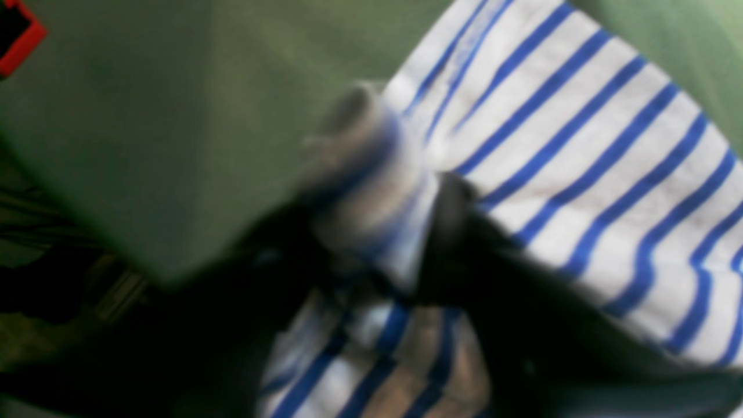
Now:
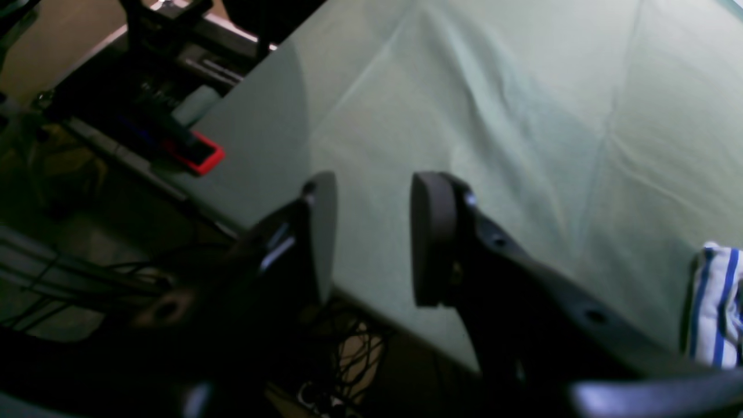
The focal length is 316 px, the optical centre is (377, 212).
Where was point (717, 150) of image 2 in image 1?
out of view
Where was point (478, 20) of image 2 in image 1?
out of view
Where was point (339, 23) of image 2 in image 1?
out of view
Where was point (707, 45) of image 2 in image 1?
out of view
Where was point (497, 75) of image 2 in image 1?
out of view
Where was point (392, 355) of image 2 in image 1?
hidden
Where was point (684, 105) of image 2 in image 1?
out of view
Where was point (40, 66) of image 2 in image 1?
out of view
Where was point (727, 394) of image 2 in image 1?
on the gripper
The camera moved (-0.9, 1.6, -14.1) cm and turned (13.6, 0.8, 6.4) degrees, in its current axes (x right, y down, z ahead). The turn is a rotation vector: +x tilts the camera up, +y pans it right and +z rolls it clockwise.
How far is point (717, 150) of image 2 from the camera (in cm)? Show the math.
Same point in image 1: out of view, so can't triangulate
Estimated depth ~ 29.0 cm
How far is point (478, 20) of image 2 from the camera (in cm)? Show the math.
Same point in image 1: out of view, so can't triangulate
Estimated depth ~ 37.2 cm
